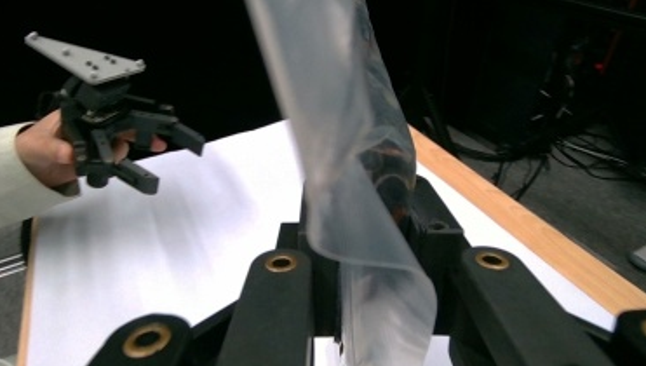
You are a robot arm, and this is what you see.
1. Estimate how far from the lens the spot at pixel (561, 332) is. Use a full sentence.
From the viewpoint of this photo, the spot at pixel (561, 332) is 5.4 cm away.
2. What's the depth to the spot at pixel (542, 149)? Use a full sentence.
The estimated depth of the spot at pixel (542, 149) from the camera is 171.3 cm.
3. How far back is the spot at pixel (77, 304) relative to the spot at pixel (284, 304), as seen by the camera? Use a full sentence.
The range offset of the spot at pixel (77, 304) beyond the spot at pixel (284, 304) is 33.4 cm.
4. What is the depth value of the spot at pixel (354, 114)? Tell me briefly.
The depth of the spot at pixel (354, 114) is 7.8 cm.
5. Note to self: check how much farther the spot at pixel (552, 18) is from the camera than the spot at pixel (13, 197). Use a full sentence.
From the viewpoint, the spot at pixel (552, 18) is farther than the spot at pixel (13, 197) by approximately 95.0 cm.
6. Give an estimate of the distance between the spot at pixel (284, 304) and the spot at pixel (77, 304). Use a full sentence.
The distance from the spot at pixel (284, 304) to the spot at pixel (77, 304) is 42.8 cm.
